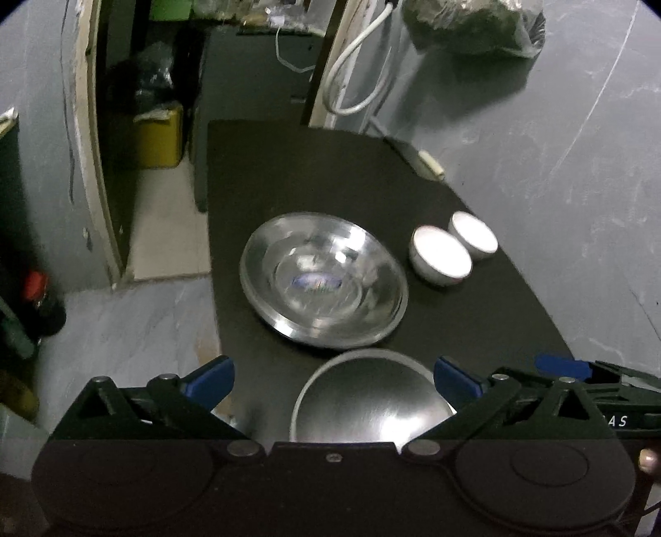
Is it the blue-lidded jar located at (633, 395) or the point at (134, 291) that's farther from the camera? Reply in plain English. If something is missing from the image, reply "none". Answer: none
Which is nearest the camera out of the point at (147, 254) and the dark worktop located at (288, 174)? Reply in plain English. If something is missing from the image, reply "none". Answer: I'd say the dark worktop located at (288, 174).
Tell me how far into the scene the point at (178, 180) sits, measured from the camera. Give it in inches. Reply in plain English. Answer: The point at (178, 180) sits about 58.8 inches away.
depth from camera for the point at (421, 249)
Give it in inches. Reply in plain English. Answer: Looks like 14.4 inches.
